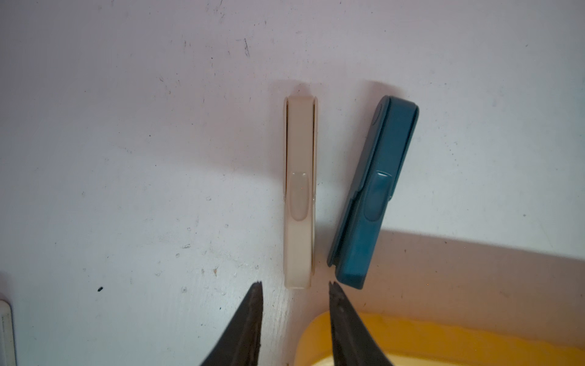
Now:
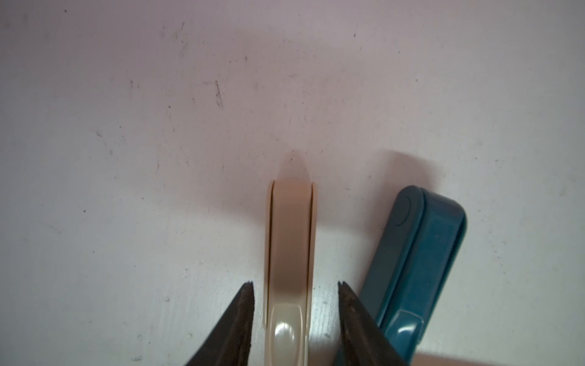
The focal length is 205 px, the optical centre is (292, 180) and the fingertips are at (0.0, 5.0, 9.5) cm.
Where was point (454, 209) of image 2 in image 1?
[409, 104]
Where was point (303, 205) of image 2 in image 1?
[309, 108]
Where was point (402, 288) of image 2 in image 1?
[376, 158]
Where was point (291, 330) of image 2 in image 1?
[302, 188]
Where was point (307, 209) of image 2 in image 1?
[311, 112]
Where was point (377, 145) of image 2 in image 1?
[359, 77]
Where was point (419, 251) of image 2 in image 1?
[387, 131]
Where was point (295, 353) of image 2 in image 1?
[305, 207]
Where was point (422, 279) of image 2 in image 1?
[390, 148]
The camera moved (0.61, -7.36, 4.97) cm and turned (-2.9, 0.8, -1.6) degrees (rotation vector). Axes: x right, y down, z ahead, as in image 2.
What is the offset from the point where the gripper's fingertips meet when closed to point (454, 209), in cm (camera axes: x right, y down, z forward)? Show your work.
In image 1: (409, 104)
Lens distortion: small
Corrected for the turn = (409, 104) rotated by (2.9, -0.8, 1.6) degrees = (410, 96)
Shift in y = 96 - 209 = -113 px
Pixels from centre = 96 - 180 = -84 px
Depth = (focal length * move down - pixels from centre * move ahead) / shift = (205 * (-7.36) - (-84) * 4.97) / (-113) = (-1508.8 - (-417.48)) / (-113) = -1091.32 / (-113) = 9.7 cm
Right of the camera = (x - centre x) * depth / focal length = (454 - 292) * 9.7 / 205 = 7.7 cm
Down from the camera = (y - centre y) * depth / focal length = (209 - 180) * 9.7 / 205 = 1.4 cm
Offset = (right, down, depth) - fingertips = (7.7, 1.4, 9.7) - (0.0, 5.0, 9.5) = (7.7, -3.6, 0.2) cm
Between the fingers? no
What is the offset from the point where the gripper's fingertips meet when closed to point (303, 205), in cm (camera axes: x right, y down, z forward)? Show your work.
In image 1: (309, 108)
Lens distortion: small
Corrected for the turn = (309, 108) rotated by (2.9, -0.8, 1.6) degrees = (309, 97)
Shift in y = 97 - 205 = -108 px
Pixels from centre = 97 - 180 = -83 px
Depth = (focal length * move down - pixels from centre * move ahead) / shift = (205 * (-7.36) - (-83) * 4.97) / (-108) = (-1508.8 - (-412.51)) / (-108) = -1096.29 / (-108) = 10.2 cm
Right of the camera = (x - centre x) * depth / focal length = (303 - 292) * 10.2 / 205 = 0.5 cm
Down from the camera = (y - centre y) * depth / focal length = (205 - 180) * 10.2 / 205 = 1.2 cm
Offset = (right, down, depth) - fingertips = (0.5, 1.2, 10.2) - (0.0, 5.0, 9.5) = (0.5, -3.8, 0.7) cm
Between the fingers? no
